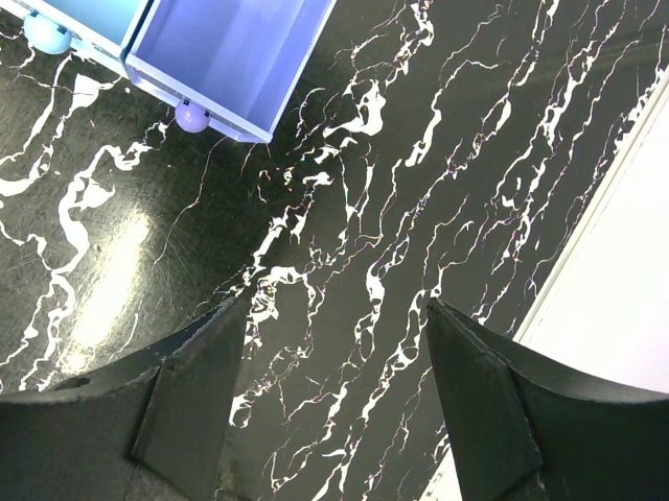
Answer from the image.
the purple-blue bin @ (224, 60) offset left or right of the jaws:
Left by 3 inches
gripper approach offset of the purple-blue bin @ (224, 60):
7 inches
